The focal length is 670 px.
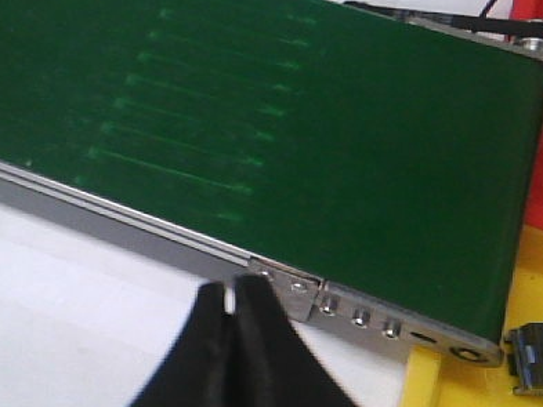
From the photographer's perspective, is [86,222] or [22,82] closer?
[22,82]

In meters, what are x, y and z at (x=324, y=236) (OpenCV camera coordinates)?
(0.024, 0.015, 0.308)

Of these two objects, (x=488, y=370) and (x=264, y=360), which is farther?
(x=488, y=370)

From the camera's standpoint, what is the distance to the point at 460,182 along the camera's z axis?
31.9 centimetres

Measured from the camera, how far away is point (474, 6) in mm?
441

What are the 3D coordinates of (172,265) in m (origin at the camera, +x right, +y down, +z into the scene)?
(-0.055, 0.034, 0.375)

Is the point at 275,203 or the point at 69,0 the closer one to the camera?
the point at 275,203

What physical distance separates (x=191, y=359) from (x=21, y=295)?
30.5 centimetres

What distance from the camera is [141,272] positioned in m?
0.37

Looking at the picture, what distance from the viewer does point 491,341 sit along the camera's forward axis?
0.29 m

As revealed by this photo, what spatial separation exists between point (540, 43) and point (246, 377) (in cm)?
31.1

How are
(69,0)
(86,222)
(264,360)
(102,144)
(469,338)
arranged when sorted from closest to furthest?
1. (264,360)
2. (469,338)
3. (102,144)
4. (69,0)
5. (86,222)

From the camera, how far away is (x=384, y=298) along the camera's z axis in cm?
29.8

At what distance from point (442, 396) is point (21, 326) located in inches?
8.62

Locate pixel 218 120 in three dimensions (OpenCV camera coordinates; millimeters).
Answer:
(-26, -40, 327)

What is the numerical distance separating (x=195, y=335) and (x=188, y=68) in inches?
10.22

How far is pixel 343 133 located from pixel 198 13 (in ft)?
0.33

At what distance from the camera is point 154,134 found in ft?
1.06

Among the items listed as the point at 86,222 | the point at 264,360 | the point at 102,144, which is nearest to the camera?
the point at 264,360

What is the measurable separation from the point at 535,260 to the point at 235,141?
0.571 ft

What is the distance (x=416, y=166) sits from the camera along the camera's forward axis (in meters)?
0.32

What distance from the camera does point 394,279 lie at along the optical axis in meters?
0.30

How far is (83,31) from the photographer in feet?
1.13
